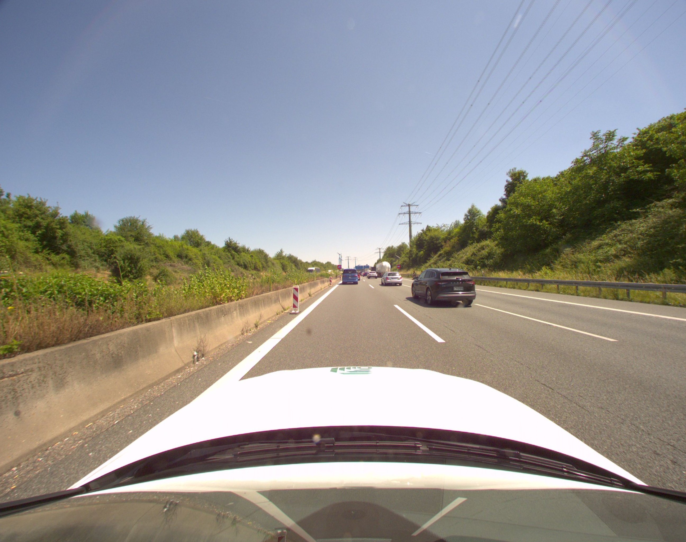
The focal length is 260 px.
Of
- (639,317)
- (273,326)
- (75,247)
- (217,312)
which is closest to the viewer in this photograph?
(217,312)

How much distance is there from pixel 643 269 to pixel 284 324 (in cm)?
1875

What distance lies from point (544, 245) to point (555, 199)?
5581 millimetres

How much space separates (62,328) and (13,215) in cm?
3342

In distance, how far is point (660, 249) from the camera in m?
14.2

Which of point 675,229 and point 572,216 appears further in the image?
point 572,216

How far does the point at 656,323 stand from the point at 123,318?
11.7m

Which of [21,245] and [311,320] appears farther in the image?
[21,245]

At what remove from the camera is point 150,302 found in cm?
414

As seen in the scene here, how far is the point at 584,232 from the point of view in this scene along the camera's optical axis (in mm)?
21811

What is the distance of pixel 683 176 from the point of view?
43.8 ft

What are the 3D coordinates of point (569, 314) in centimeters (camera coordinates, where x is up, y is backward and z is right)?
(-143, -823, 711)

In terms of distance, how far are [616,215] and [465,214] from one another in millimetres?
30342

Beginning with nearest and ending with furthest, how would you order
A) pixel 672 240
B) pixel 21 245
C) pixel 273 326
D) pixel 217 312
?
pixel 217 312 → pixel 273 326 → pixel 672 240 → pixel 21 245

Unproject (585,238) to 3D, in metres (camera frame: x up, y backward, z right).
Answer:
(2.50, -21.11, 19.50)

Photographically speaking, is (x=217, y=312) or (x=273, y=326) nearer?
(x=217, y=312)

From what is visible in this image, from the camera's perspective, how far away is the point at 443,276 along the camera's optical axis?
10384 millimetres

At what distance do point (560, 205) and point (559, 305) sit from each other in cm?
1866

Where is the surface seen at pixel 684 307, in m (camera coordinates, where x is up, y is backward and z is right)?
(-1.37, -9.41, 12.36)

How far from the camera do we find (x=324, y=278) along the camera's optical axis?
89.0 ft

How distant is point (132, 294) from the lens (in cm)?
424

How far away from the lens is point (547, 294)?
47.5 feet

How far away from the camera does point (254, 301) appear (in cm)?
768
